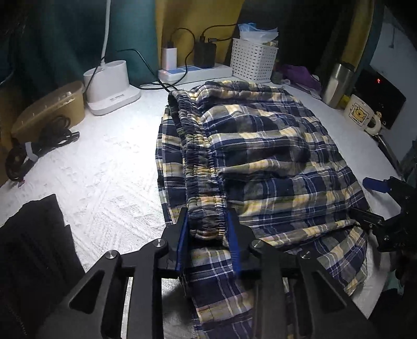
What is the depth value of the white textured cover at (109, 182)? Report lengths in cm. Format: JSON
{"result_cm": 14.3}
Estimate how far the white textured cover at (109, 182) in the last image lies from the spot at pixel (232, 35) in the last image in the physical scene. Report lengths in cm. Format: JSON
{"result_cm": 43.4}
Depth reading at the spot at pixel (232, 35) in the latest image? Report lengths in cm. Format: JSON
{"result_cm": 30.2}
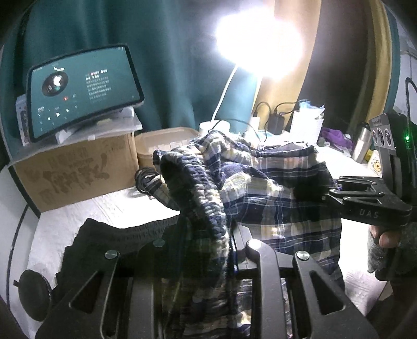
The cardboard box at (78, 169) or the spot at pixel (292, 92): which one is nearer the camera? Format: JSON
{"result": "cardboard box at (78, 169)"}
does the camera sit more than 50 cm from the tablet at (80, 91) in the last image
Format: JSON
{"result": false}
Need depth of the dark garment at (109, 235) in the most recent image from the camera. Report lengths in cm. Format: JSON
{"result_cm": 18.9}
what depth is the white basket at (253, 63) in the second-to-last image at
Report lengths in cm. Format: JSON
{"result_cm": 32.1}
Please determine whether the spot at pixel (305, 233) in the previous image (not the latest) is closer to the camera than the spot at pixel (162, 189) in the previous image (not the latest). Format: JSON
{"result": true}
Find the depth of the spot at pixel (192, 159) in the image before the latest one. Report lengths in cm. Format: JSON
{"result_cm": 12.0}
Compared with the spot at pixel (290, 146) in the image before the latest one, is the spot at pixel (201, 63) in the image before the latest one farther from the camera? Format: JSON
{"result": true}
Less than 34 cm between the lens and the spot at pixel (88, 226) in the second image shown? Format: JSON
{"result": true}
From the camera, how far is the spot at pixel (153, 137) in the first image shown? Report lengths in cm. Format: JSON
{"result_cm": 19.3}
